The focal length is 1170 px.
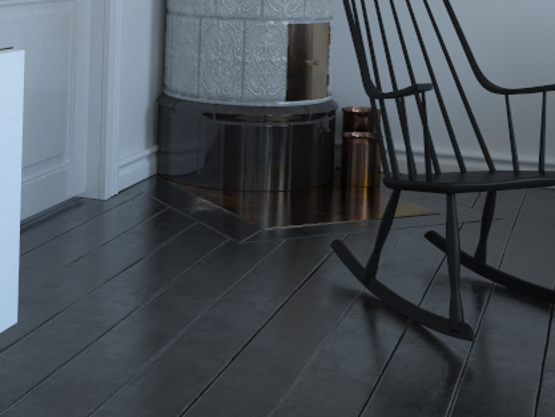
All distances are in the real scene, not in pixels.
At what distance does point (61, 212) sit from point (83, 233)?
307mm

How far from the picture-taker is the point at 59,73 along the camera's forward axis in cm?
411

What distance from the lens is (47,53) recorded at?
4.00 m

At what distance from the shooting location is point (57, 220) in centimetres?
410

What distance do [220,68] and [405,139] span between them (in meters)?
1.59

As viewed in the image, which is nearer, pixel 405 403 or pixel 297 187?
pixel 405 403

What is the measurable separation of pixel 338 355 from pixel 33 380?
2.43 ft

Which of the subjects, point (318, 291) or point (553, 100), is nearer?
point (318, 291)

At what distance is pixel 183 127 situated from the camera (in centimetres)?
473

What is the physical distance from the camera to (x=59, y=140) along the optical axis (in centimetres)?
418

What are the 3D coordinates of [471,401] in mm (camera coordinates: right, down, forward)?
(419, 408, 2723)

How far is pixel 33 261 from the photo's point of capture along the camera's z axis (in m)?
3.59

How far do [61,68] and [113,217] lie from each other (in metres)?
0.56

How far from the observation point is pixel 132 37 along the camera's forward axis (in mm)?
4589

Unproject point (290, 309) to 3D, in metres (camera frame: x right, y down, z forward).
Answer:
(0.03, 0.26, 3.28)

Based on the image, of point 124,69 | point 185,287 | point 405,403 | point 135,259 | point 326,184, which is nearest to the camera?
point 405,403

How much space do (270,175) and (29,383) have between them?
2.16 meters

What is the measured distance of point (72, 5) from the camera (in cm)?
416

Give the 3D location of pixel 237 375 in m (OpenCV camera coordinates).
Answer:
(-0.09, 0.37, 2.79)

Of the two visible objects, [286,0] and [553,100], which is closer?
[286,0]

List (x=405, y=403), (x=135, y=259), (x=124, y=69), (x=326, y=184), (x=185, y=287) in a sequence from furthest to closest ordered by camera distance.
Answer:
(x=326, y=184) → (x=124, y=69) → (x=135, y=259) → (x=185, y=287) → (x=405, y=403)

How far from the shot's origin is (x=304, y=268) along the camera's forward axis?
3675mm

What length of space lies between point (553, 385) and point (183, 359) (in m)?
0.85
